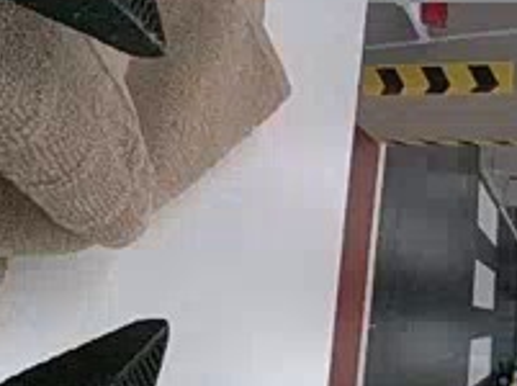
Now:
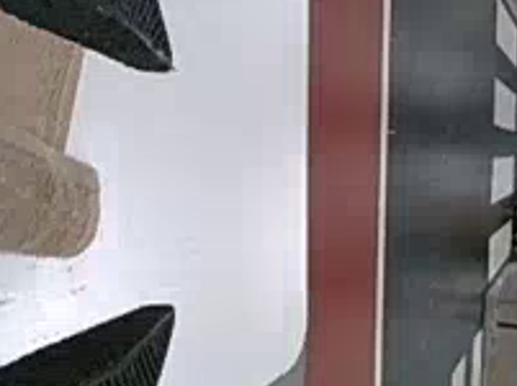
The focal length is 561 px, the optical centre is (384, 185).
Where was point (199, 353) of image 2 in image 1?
out of view
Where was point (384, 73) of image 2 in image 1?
[370, 265]
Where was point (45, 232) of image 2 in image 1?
out of view
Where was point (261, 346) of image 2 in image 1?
out of view
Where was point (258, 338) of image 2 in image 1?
out of view
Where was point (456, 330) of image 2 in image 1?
out of view
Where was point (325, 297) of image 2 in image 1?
out of view
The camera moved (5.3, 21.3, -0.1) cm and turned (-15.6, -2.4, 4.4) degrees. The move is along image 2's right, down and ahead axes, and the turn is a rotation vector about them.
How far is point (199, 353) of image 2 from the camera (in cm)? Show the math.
In image 1: out of view, so can't triangulate
Estimated depth ≈ 41.4 cm
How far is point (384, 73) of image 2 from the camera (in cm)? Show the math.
In image 1: (370, 265)
Lens distortion: small
Corrected for the turn = (370, 265) rotated by (15.6, 2.4, -4.4) degrees = (394, 111)
Disparity in y = 111 − 73 = 38 px
Pixels from centre = 111 − 185 = -74 px
Depth = (focal length × move down − pixels from centre × move ahead) ÷ disparity = (561 × 21.3 − (-74) × (-0.1)) ÷ 38 = (11949.3 − 7.4) ÷ 38 = 11941.9 ÷ 38 = 314.3 cm
